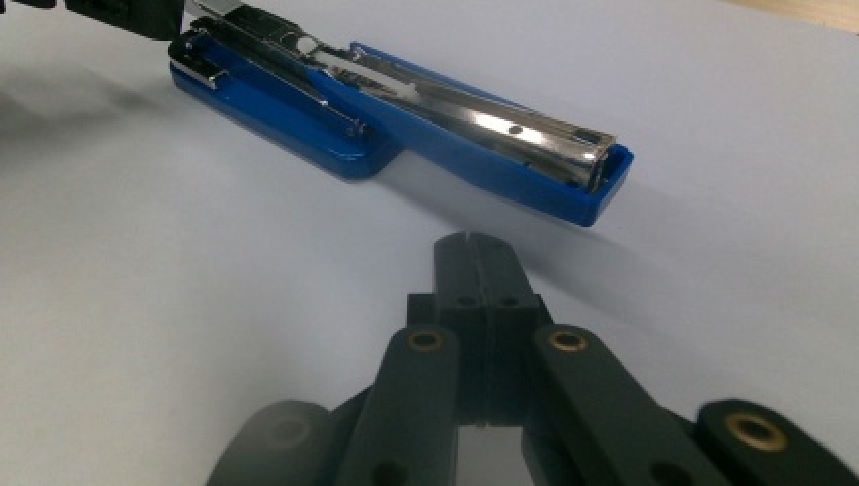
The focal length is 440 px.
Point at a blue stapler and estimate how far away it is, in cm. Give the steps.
Position in the image: (347, 104)
Endpoints: (376, 172), (415, 66)
Apparent size = sqrt((415 - 376)^2 + (172 - 66)^2) = 113 px
Physical size ≈ 4.1 cm
Depth = focal length * physical size / apparent size = 440 * 4.1 / 113 = 16.0 cm
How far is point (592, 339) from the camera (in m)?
0.071
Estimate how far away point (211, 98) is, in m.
0.195
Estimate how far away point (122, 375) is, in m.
0.129
